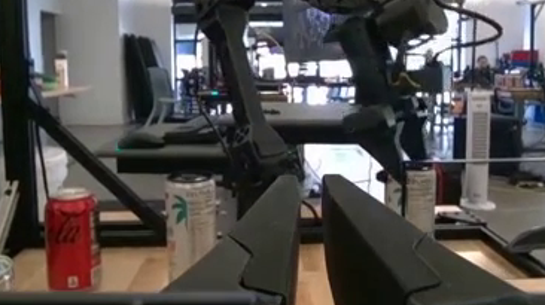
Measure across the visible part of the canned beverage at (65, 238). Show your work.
True size ≈ 5.9 cm
Opposite edges: (47, 239), (97, 238)
Apparent size = √((97 - 47)² + (239 - 238)²) = 50 px
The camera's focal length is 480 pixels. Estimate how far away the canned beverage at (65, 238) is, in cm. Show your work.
Distance = focal length × true size / apparent size = 480 × 5.9 / 50 = 56.6 cm
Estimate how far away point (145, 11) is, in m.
5.300
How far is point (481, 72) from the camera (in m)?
4.898
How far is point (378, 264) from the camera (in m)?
0.073
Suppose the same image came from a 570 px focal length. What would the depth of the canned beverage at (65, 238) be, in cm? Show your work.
Distance = focal length × true size / apparent size = 570 × 5.9 / 50 = 67.3 cm
